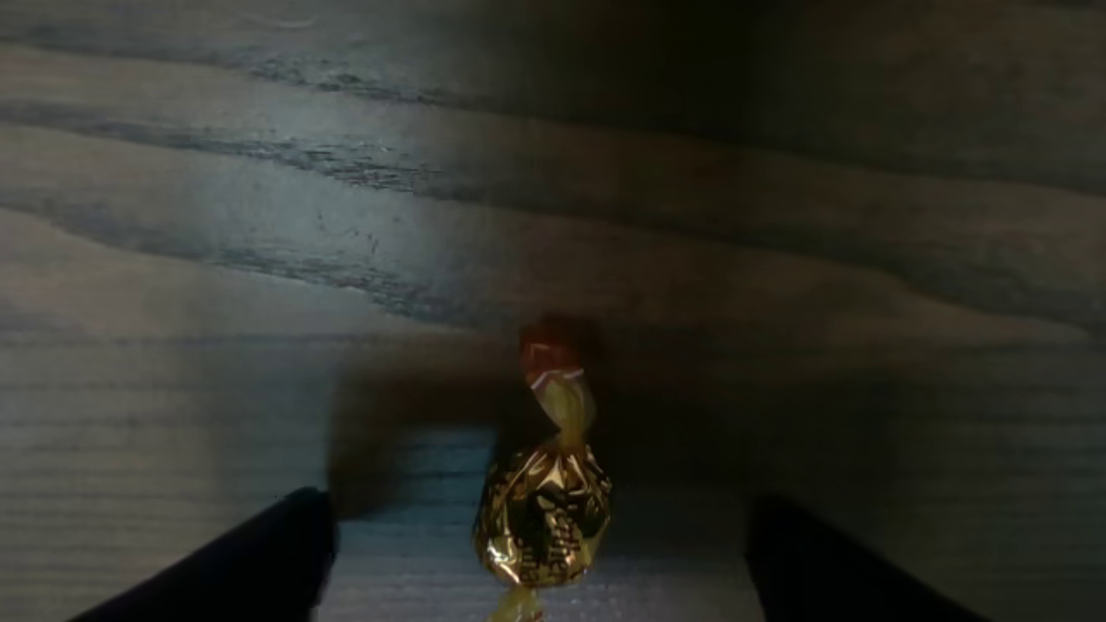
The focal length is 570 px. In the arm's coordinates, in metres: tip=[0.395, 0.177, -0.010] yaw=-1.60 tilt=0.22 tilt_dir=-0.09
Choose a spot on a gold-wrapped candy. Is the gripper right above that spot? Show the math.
Gold-wrapped candy: pixel (545, 501)
Spot straight below the gripper: (551, 490)
Error right in the picture ≈ -0.001 m
Error up in the picture ≈ 0.004 m
Picture right, in the arm's axes = (cos(yaw), sin(yaw)) = (cos(-1.60), sin(-1.60)) = (-0.029, -1.000)
Picture up, in the arm's axes = (-sin(yaw), cos(yaw)) = (1.000, -0.029)
Move = error right · picture right + error up · picture up = -0.001 · (-0.029, -1.000) + 0.004 · (1.000, -0.029) = (0.004, 0.001) m
Goal = tip + move = (0.395, 0.177) + (0.004, 0.001) = (0.399, 0.178) m
Distance to move = √(0.004² + 0.001²) = 0.004 m
Lined up (within 0.02 m)? 0.004 < 0.02, so yes
